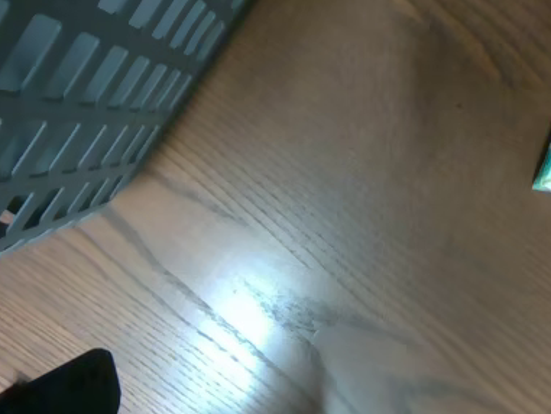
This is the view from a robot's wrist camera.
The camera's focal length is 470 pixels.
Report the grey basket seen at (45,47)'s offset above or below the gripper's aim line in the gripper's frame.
up 2.1 inches
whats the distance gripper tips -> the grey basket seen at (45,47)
5.7 inches
